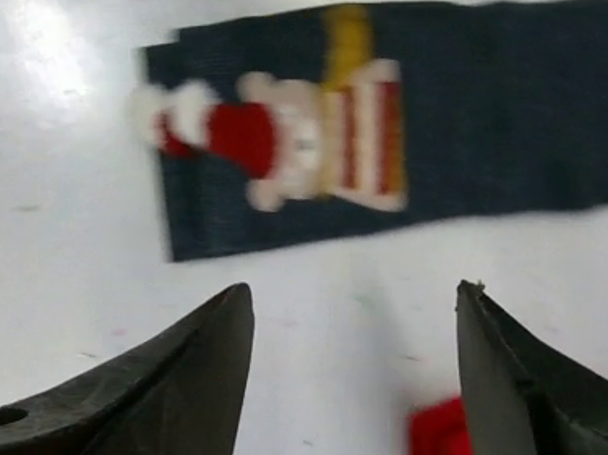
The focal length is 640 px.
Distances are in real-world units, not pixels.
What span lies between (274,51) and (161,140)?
1.95 inches

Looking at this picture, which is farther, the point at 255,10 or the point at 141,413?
the point at 255,10

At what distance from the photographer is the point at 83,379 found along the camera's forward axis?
0.097 meters

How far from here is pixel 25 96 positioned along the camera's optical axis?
0.234 m

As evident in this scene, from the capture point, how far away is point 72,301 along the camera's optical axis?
0.248 metres

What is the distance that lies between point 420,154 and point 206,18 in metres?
0.091

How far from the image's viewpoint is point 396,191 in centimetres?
23.4

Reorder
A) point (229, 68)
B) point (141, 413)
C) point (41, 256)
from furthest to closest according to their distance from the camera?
point (41, 256) > point (229, 68) > point (141, 413)

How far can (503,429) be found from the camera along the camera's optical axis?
8.9cm

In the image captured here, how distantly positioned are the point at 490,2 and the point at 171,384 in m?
0.190

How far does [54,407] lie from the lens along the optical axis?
0.084m

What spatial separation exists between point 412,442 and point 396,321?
0.166ft

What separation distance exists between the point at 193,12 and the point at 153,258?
0.298ft

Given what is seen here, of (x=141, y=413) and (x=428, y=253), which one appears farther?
(x=428, y=253)

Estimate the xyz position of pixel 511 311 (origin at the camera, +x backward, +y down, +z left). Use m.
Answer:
(-0.255, 0.035, -0.085)

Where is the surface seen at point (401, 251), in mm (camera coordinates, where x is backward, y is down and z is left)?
(-248, 10, -38)

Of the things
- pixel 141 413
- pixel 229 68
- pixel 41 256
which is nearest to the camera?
pixel 141 413

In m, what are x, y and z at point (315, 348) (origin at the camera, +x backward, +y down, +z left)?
(-0.255, 0.048, -0.005)

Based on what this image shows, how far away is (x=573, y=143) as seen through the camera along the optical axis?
0.754ft

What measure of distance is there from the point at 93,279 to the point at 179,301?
1.27 inches

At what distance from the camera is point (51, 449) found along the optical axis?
0.205 ft

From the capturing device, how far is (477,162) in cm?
22.9
